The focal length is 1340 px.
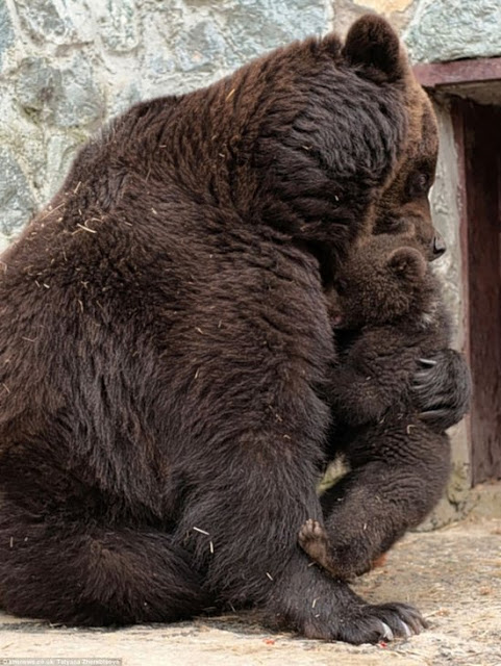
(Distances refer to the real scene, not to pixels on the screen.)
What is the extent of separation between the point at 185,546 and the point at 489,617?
3.64 ft

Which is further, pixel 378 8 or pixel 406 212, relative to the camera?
pixel 378 8

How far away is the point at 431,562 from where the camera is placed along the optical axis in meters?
6.01

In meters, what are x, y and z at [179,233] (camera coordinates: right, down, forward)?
(-0.25, -0.35, 4.64)

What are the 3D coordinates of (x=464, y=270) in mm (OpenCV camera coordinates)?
(1115, -329, 6977)

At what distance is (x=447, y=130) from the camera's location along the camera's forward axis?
22.6 ft

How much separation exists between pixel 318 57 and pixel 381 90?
0.88ft

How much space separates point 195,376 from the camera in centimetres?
449

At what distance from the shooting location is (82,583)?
4551mm

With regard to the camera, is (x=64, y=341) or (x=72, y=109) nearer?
(x=64, y=341)

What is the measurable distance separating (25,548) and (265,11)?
327cm

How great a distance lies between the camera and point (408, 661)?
4.11 metres

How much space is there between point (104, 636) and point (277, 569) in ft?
2.01

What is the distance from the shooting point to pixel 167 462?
15.1 feet

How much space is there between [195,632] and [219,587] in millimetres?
170

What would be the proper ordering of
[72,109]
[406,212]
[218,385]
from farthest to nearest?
[72,109] → [406,212] → [218,385]

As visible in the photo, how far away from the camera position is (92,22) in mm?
6660

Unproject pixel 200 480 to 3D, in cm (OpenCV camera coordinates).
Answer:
(-17, 50, 450)

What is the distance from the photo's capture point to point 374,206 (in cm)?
496

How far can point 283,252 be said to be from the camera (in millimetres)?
4648

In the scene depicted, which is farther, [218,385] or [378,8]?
[378,8]

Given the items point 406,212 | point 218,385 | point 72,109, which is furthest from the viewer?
point 72,109

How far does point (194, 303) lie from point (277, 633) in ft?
3.80
